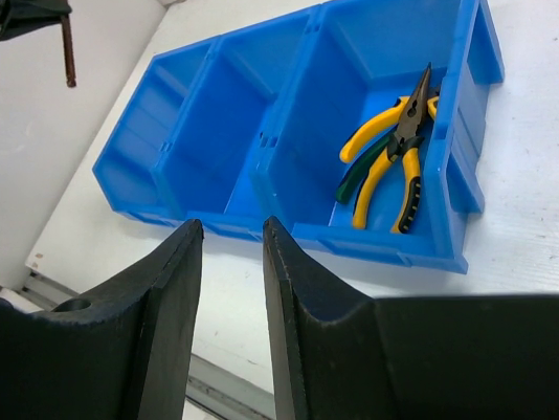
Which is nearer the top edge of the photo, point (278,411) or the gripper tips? The gripper tips
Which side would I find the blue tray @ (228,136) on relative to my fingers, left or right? Left
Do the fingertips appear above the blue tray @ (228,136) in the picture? No
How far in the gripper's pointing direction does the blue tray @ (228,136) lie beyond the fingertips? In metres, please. 0.293 m
